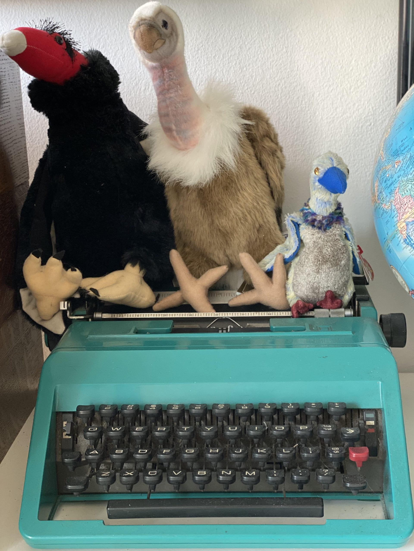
* **the space bar estimated length:** 16.8 cm
* **the typewriter keyboard depth estimate:** 64.6 cm
* **the space bar z-depth:** 63.6 cm
* **max dimension of the typewriter keyboard:** 26.2 cm
